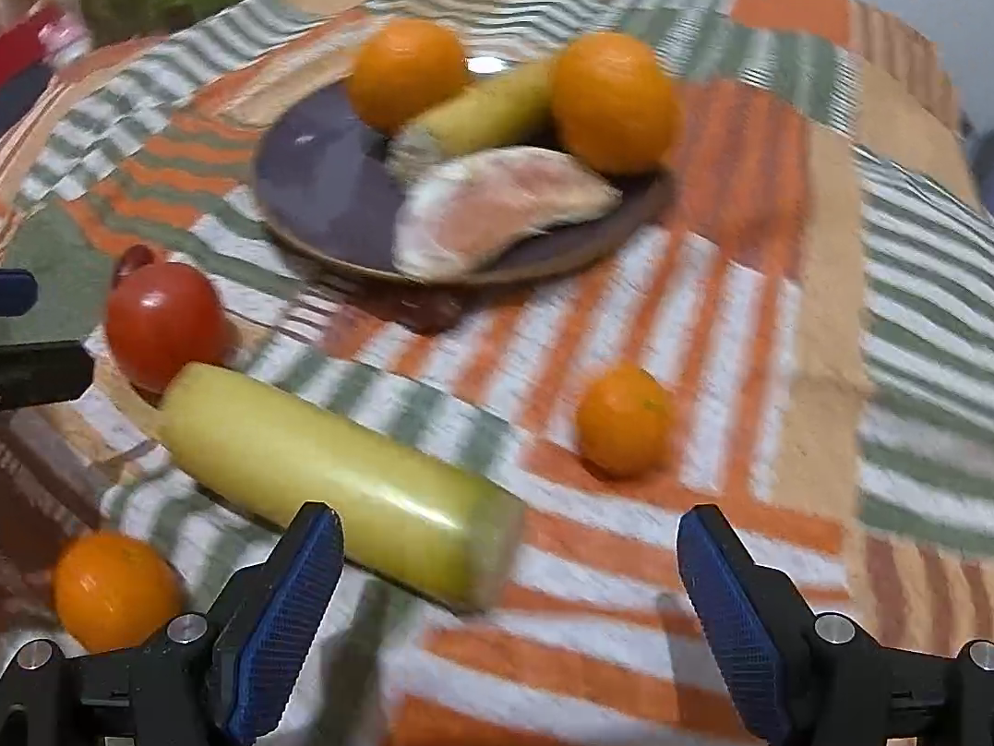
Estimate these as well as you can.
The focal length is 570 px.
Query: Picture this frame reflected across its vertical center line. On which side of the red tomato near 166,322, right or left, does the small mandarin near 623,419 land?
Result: left
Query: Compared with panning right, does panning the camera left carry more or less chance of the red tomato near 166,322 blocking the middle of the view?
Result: more
